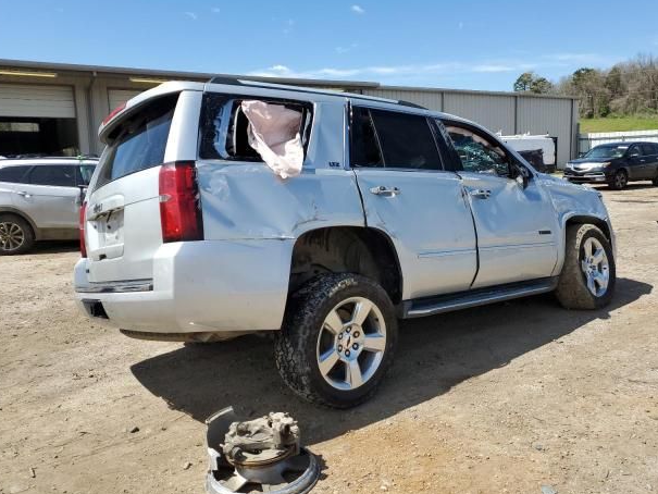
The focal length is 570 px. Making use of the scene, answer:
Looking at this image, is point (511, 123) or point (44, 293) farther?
point (511, 123)

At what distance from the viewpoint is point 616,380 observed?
3.86m

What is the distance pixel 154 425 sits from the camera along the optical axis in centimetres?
348

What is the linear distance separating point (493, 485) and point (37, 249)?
10.2m

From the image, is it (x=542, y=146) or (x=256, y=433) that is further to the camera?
(x=542, y=146)

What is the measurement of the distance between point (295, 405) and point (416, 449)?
92 cm

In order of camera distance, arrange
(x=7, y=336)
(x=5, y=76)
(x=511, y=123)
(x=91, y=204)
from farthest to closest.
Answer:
(x=511, y=123) → (x=5, y=76) → (x=7, y=336) → (x=91, y=204)

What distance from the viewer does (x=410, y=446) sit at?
3.09 meters

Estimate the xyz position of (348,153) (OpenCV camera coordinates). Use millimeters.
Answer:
(129, -613, 3741)

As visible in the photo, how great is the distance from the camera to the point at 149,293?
3.10 m

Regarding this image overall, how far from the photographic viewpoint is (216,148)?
10.5 feet

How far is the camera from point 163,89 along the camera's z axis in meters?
3.34

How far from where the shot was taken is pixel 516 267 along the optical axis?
15.5ft

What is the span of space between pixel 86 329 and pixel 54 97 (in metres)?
15.7

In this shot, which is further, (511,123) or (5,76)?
(511,123)

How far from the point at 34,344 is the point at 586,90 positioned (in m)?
76.3

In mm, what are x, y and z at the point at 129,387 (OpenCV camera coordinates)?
(-1432, 1013, 4096)

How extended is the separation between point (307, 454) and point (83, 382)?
212 cm

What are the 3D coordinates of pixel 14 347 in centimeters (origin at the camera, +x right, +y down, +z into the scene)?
(-275, 88, 498)

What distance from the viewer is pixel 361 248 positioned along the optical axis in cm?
400

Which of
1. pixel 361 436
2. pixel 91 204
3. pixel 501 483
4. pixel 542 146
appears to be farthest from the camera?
pixel 542 146

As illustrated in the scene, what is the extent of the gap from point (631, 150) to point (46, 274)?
20.7 metres

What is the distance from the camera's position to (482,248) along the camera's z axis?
4391 millimetres
